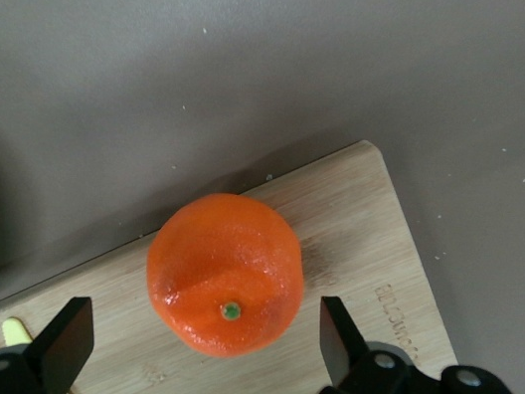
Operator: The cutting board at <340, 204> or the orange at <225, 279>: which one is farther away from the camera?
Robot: the cutting board
